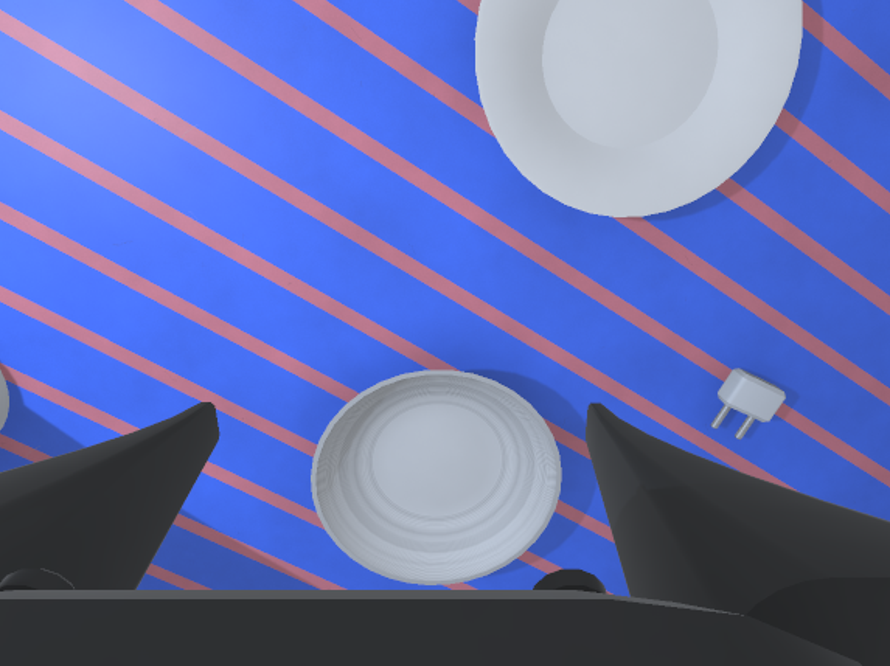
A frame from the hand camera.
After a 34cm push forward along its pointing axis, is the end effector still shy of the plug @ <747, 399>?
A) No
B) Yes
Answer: A) No
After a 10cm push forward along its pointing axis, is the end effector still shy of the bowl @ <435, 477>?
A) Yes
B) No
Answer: A) Yes
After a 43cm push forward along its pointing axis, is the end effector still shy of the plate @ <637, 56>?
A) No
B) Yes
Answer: A) No
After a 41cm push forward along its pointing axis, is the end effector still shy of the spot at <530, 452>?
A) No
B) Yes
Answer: A) No
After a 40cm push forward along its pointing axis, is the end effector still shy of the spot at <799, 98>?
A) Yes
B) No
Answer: B) No
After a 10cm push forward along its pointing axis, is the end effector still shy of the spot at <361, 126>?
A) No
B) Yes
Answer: B) Yes
